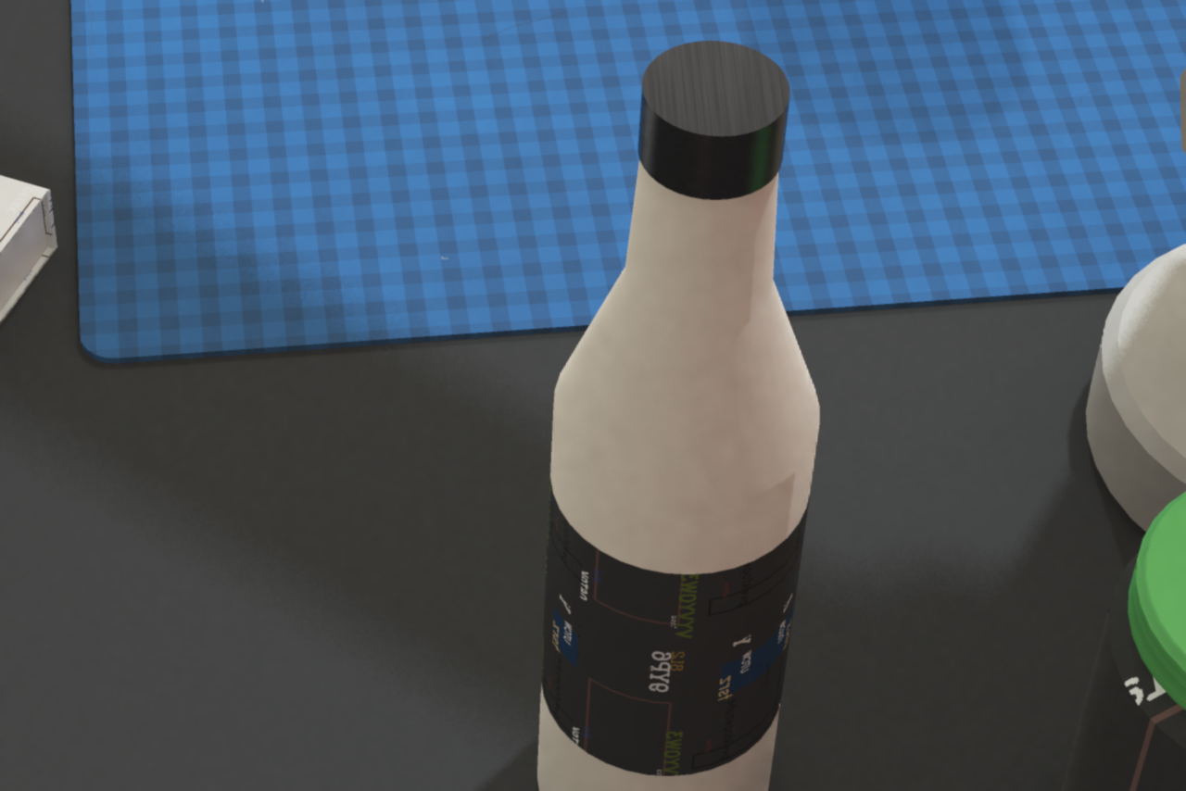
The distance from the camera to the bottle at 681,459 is 62.7 cm.
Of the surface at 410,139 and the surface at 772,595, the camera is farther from the surface at 410,139.
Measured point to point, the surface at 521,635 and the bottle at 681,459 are 16.8 cm apart.
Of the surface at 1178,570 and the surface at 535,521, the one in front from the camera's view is the surface at 1178,570.
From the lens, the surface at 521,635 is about 78.2 cm away.
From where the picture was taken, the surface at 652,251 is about 60.4 cm away.
